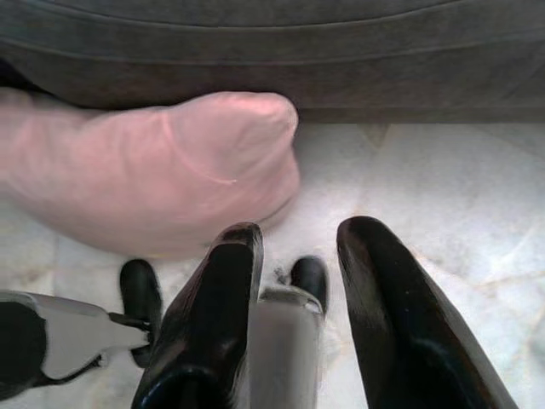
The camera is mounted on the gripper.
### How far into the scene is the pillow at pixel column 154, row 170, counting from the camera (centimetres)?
That's 37.3 cm.

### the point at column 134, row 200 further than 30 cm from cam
Yes.

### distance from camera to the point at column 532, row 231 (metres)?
Approximately 0.634 m.

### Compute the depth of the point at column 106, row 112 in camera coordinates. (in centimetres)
Around 37.3 cm.

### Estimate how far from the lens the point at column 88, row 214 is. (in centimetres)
41.5 cm or so.

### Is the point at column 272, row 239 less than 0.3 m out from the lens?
No.

